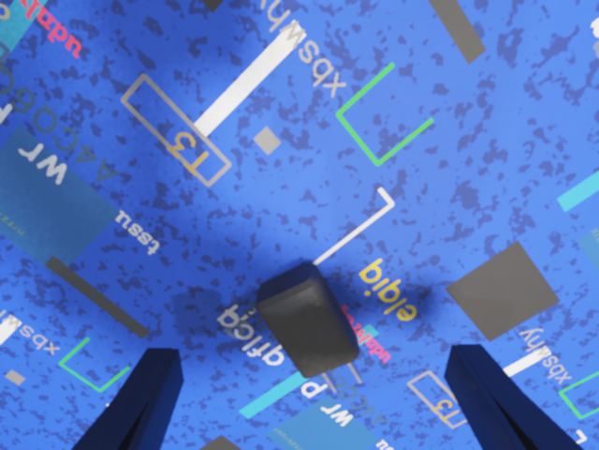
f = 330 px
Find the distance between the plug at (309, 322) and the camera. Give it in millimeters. 130 millimeters
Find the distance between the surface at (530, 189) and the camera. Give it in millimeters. 128 millimeters
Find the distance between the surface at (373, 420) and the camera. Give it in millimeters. 176 millimeters
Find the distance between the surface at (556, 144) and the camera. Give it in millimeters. 122 millimeters
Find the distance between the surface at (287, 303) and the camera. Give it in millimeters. 127 millimeters
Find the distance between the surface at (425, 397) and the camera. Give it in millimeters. 170 millimeters
